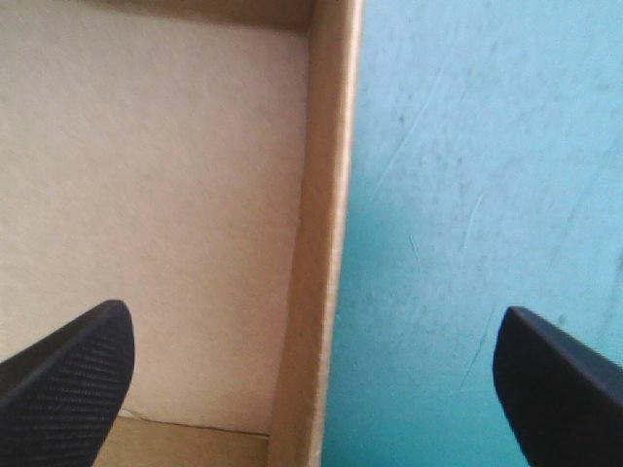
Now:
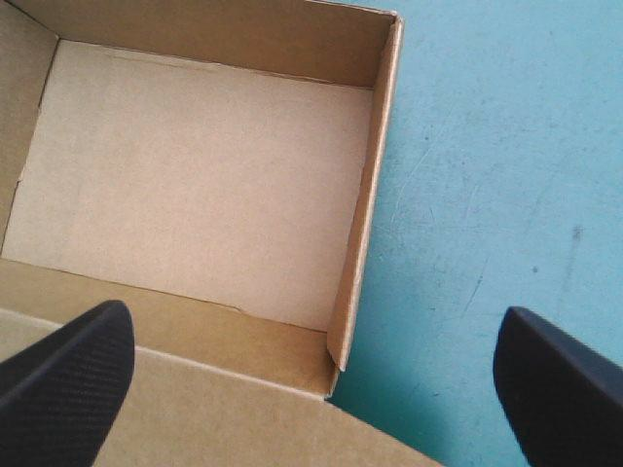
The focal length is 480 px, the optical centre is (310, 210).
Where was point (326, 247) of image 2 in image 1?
[250, 310]
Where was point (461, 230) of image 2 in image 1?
[457, 267]
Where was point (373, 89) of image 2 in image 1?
[308, 35]
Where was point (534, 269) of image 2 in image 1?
[561, 319]
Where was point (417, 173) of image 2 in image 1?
[387, 181]
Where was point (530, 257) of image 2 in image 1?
[556, 300]
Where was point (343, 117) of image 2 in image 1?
[259, 88]
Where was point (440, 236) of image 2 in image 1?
[425, 279]
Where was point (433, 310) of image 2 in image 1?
[417, 387]
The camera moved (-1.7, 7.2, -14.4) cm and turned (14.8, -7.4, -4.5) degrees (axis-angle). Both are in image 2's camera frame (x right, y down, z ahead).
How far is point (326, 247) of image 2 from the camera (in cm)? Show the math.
Match in image 1: (250, 310)
Lens distortion: small
Corrected for the turn = (250, 310) rotated by (-14.8, 7.4, 4.5) degrees = (296, 445)
Disparity in y = 445 - 247 = 198 px
Pixels from centre = 445 - 210 = 235 px
Depth = (focal length * move down - pixels from centre * move ahead) / disparity = (480 * 7.2 - 235 * (-14.4)) / 198 = (3456 - (-3384)) / 198 = 6840 / 198 = 34.5 cm
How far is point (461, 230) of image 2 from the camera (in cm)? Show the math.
Match in image 1: (457, 267)
Lens distortion: small
Corrected for the turn = (457, 267) rotated by (-14.8, 7.4, 4.5) degrees = (531, 422)
Disparity in y = 422 - 230 = 192 px
Pixels from centre = 422 - 210 = 212 px
Depth = (focal length * move down - pixels from centre * move ahead) / disparity = (480 * 7.2 - 212 * (-14.4)) / 192 = (3456 - (-3052.8)) / 192 = 6508.8 / 192 = 33.9 cm
